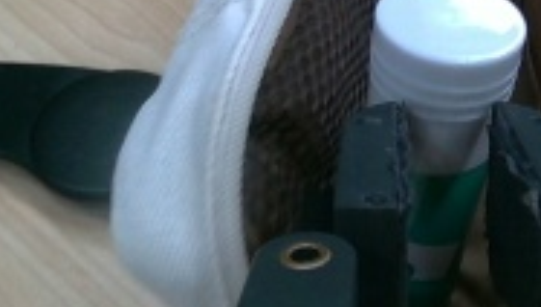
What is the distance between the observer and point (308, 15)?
0.442 ft

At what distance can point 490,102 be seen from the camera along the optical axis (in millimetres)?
95

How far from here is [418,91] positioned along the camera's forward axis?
9.4 cm

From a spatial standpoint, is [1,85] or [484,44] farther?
[1,85]

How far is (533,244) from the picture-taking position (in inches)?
2.85

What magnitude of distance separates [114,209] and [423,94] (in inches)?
2.26

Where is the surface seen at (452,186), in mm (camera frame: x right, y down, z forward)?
(32, 6, 107)

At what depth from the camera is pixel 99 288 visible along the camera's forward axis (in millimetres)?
197

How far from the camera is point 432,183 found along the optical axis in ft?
0.351

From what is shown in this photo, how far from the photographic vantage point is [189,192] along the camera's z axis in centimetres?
10.7

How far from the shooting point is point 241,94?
10.5 cm

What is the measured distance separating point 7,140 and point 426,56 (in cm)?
15.7

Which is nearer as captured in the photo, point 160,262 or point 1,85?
point 160,262

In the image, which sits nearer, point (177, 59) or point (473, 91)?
point (473, 91)

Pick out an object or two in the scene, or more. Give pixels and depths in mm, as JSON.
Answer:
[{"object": "pouch", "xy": [203, 62], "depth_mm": 110}, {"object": "white-capped tube", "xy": [446, 62], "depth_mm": 89}]

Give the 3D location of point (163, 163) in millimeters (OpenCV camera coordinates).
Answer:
(-17, 2, 112)

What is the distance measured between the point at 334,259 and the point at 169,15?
203 millimetres
